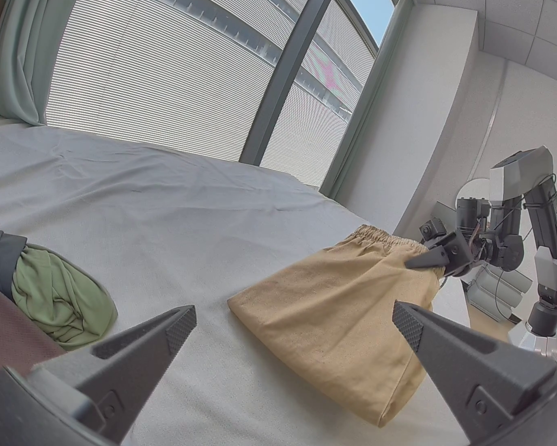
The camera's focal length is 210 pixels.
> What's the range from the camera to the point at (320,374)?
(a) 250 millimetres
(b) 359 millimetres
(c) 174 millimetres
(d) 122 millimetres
c
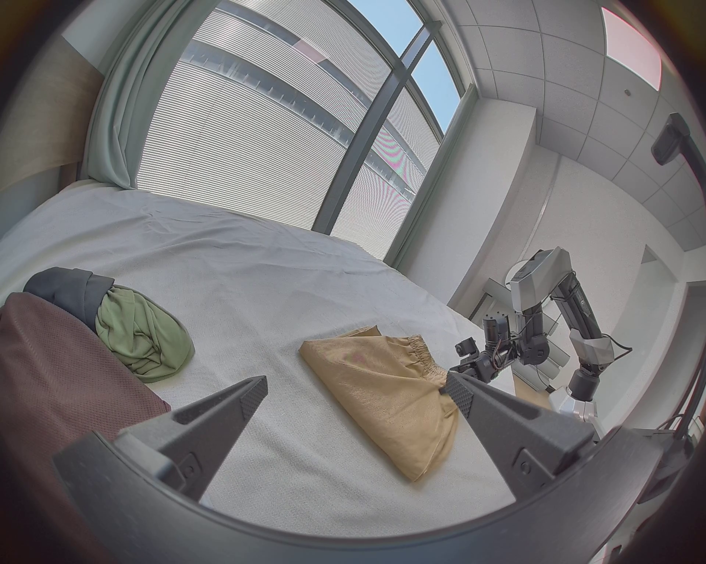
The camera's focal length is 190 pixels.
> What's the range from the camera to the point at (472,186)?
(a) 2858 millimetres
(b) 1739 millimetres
b
